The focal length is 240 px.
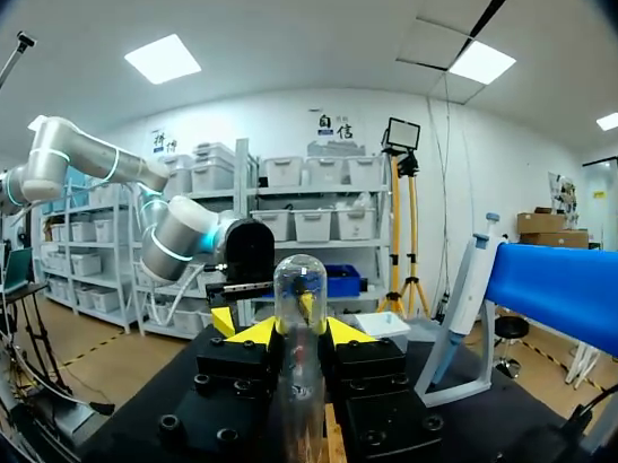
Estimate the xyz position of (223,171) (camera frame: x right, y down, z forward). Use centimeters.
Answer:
(-74.6, -52.9, 194.1)

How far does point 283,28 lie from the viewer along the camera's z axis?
1.376 m

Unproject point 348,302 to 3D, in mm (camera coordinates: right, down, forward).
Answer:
(370, 655, 2134)

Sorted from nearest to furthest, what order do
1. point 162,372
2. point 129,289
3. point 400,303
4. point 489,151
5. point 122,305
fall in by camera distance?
1. point 162,372
2. point 400,303
3. point 122,305
4. point 129,289
5. point 489,151

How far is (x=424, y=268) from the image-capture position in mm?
2283

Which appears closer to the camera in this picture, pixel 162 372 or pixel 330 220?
pixel 162 372

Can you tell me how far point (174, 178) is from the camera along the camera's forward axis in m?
1.830

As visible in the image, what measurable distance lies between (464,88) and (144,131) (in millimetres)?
4009

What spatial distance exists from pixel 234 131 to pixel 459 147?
8.517 feet

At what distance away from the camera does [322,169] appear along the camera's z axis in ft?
5.956

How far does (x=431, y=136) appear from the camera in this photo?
2303 mm

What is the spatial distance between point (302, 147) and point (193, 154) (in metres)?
1.071

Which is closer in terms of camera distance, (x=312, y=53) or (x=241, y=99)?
(x=312, y=53)

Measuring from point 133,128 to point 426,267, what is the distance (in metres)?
4.046

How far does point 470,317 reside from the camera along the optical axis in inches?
8.50

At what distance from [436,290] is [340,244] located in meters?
1.384

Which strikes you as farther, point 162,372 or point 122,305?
point 122,305

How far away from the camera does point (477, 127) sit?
7.540 feet

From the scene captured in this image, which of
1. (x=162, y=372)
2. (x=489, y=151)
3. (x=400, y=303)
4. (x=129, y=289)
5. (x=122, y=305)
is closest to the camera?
(x=162, y=372)

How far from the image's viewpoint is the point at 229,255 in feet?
1.022

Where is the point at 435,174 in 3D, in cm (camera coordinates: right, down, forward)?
(138.5, -62.4, 229.8)

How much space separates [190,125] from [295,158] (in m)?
1.570

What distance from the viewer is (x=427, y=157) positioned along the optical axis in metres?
2.302
